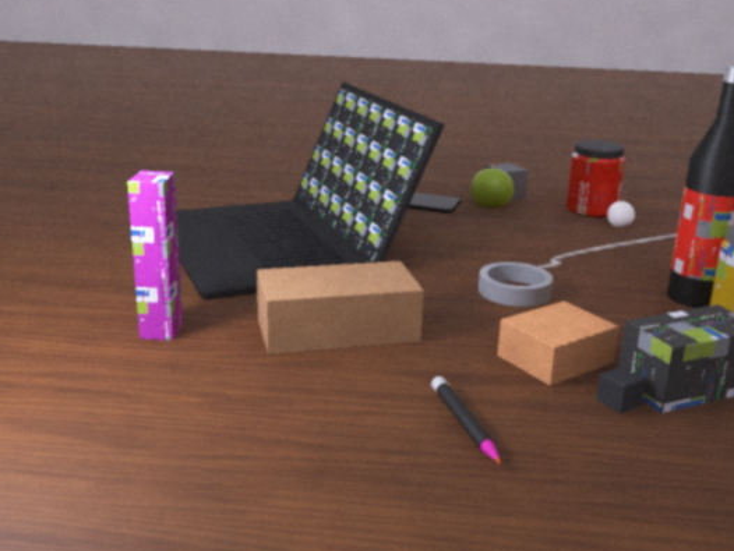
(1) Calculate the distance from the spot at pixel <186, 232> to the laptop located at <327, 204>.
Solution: Around 8.7 inches, point to point.
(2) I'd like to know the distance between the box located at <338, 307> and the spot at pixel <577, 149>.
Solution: I get 26.6 inches.
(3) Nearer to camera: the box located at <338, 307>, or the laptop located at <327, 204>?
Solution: The box is in front.
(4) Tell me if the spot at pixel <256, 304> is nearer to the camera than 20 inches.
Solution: nope
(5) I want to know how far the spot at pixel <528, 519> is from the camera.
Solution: 26.3 inches, roughly.
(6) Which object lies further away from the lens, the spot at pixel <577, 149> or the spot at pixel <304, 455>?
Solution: The spot at pixel <577, 149>, by depth.
